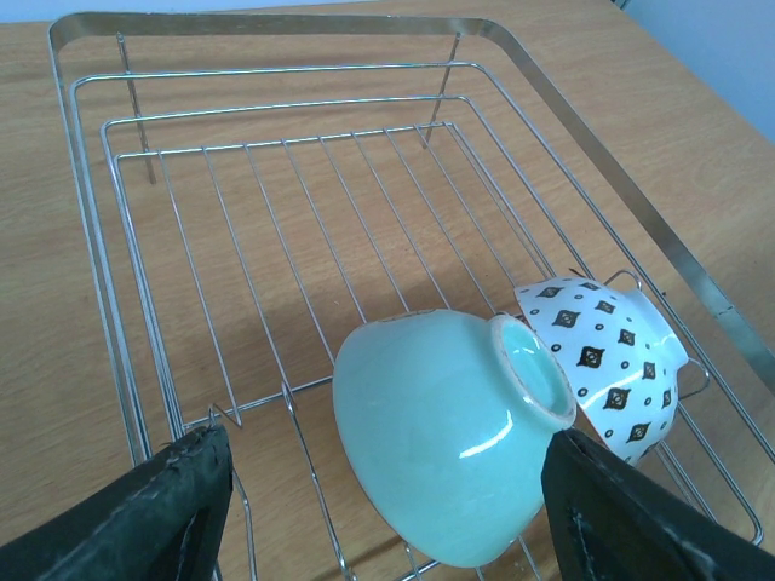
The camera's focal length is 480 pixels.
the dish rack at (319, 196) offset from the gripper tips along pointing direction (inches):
11.8
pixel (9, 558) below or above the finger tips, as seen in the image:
below
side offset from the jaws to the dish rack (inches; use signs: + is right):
-2.2
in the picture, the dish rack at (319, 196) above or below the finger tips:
above
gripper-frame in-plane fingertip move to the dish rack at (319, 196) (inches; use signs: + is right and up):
(-2.2, -1.1)
